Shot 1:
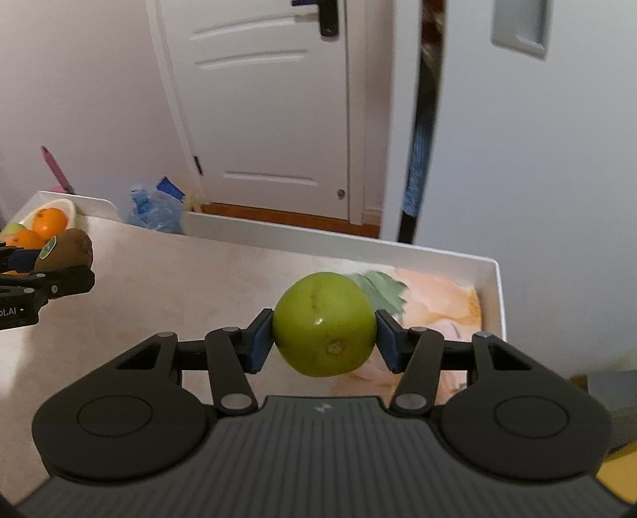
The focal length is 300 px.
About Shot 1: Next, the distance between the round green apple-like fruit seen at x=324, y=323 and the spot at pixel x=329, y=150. 109.0 cm
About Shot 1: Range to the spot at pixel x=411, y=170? 24.7 cm
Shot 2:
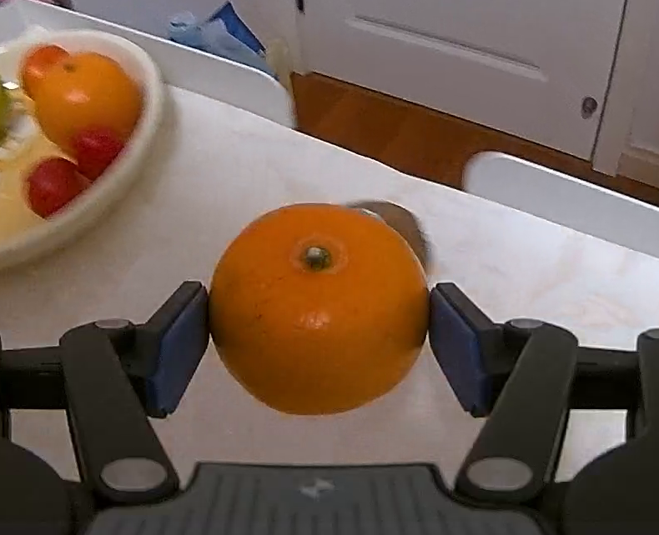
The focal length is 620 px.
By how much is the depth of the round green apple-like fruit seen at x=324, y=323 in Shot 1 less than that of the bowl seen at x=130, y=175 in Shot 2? 19.5 cm
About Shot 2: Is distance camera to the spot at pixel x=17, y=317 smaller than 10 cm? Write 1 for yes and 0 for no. 0
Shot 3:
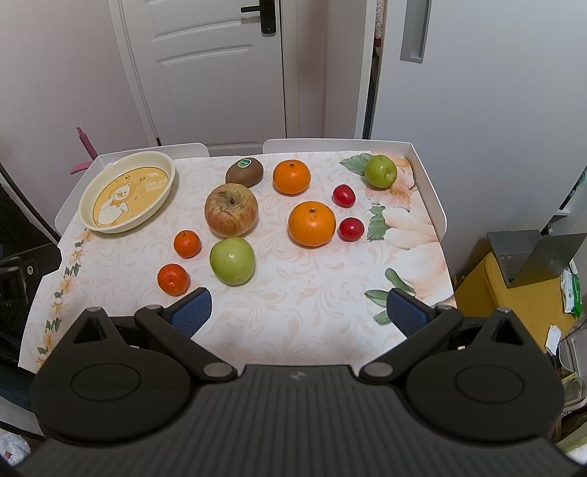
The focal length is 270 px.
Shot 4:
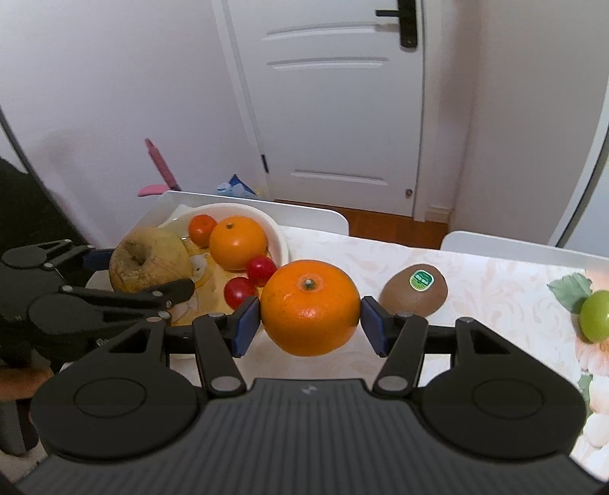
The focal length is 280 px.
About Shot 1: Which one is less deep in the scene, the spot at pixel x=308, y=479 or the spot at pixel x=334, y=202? The spot at pixel x=308, y=479
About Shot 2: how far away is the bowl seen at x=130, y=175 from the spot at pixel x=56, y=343 9.5 cm
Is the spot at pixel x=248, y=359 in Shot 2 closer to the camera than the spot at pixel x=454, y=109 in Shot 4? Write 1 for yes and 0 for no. 1
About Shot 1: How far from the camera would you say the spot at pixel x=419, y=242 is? 29.8 cm
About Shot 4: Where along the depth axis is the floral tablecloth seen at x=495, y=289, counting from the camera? 24.1 cm
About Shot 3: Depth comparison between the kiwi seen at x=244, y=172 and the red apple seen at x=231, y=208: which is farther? The kiwi
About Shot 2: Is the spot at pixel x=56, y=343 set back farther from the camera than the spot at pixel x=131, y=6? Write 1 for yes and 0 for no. 0
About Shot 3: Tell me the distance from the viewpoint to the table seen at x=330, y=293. 31.5 cm
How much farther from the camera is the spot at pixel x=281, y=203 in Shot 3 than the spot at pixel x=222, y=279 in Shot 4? 11.7 cm
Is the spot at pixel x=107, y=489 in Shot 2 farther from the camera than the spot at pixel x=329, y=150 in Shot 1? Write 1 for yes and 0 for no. 0
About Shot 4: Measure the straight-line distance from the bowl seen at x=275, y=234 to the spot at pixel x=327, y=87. 93.1 cm
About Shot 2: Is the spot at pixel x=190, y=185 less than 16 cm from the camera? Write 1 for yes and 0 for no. 0
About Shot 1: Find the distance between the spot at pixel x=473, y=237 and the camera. 27.1 cm
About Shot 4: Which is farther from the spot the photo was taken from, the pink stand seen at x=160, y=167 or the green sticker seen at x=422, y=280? The pink stand
